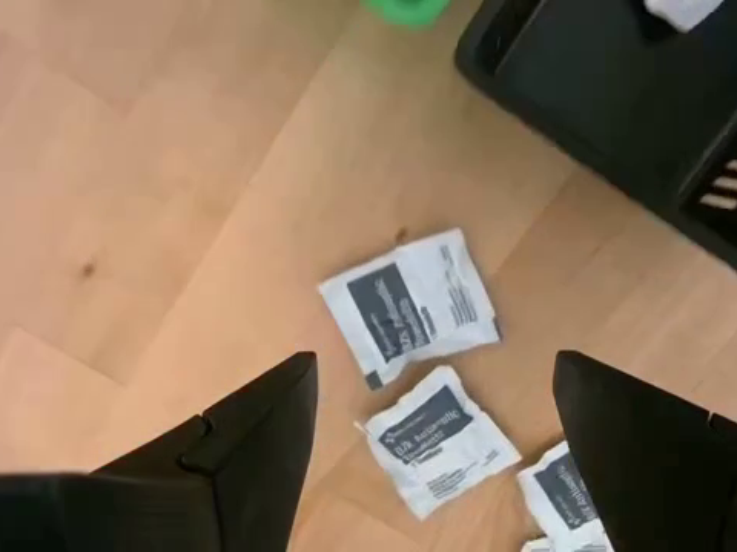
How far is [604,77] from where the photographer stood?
0.165m

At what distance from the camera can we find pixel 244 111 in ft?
0.565

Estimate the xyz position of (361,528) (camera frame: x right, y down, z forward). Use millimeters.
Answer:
(-3, 108, 211)

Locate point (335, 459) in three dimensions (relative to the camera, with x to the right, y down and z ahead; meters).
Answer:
(-0.013, 0.075, 0.203)

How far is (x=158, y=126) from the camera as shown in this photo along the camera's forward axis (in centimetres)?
17.4

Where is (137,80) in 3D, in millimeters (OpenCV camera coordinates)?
(-78, -66, 171)

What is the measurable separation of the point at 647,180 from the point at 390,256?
95 millimetres

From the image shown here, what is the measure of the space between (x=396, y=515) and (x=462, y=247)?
0.118 metres

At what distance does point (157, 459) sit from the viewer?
0.062 metres

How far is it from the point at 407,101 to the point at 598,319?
108mm

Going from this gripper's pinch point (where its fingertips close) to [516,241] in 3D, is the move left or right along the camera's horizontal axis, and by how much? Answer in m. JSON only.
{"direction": "right", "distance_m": 0.040}

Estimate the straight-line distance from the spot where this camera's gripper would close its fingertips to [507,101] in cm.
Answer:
6.7

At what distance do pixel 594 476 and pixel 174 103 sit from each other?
0.546 ft

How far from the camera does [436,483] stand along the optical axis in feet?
0.669

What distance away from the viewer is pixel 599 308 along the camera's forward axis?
185 millimetres

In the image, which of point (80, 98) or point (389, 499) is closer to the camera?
point (80, 98)

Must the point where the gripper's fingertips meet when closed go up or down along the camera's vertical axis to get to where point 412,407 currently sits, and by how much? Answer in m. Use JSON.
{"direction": "down", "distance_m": 0.032}

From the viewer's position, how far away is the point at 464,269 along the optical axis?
0.182 m

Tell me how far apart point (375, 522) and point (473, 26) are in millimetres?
190

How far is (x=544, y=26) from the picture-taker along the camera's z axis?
0.162 metres

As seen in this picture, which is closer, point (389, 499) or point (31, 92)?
point (31, 92)

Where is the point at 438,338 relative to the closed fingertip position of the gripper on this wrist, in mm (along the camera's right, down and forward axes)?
(12, 3, 80)

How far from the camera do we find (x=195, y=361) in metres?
0.194

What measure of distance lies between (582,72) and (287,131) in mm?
102
